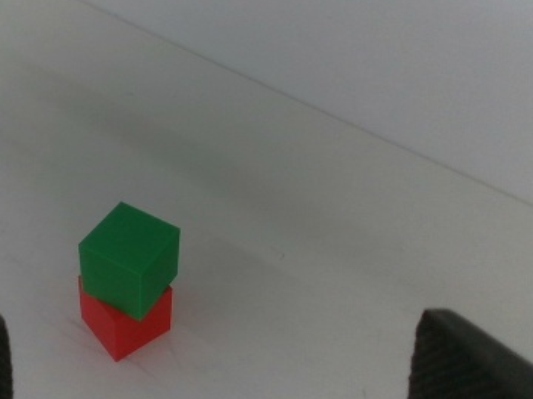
Q1. Work out how far the gripper fingertips are from the green cube at pixel (x=129, y=256).
A1. Around 33 cm, I'd say.

